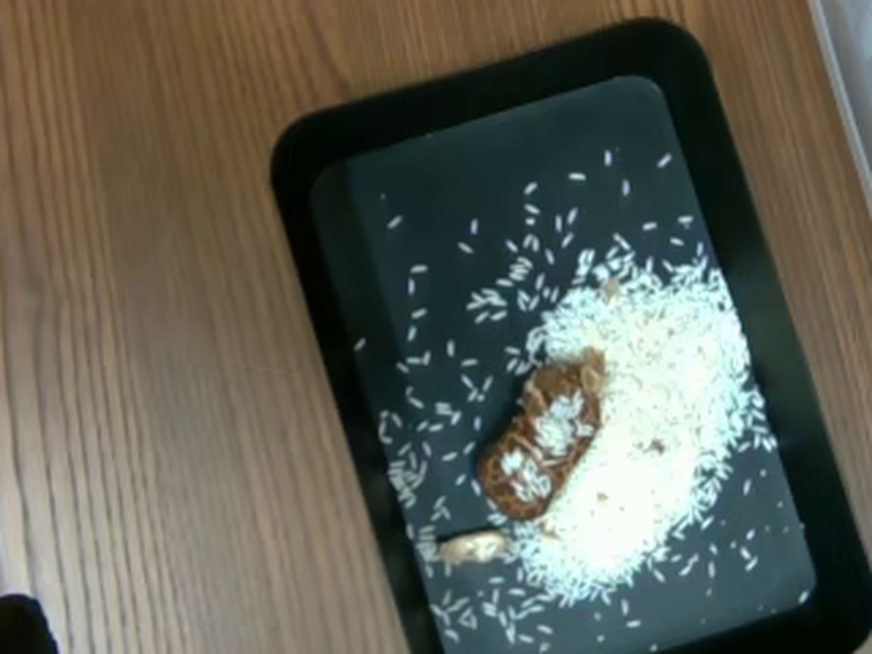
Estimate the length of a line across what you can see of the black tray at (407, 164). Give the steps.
Actual size ≈ 19.8 cm
Edges: (354, 457), (789, 323)
Size in the image = sqrt((789 - 354)^2 + (457 - 323)^2) = 455 px
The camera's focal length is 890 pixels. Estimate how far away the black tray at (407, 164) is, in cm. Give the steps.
Depth = focal length * actual size / size in the image = 890 * 19.8 / 455 = 38.7 cm
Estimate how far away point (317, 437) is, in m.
0.39
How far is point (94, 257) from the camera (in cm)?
39.4
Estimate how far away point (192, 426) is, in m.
0.39
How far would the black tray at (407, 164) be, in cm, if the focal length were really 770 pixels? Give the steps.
Depth = focal length * actual size / size in the image = 770 * 19.8 / 455 = 33.5 cm
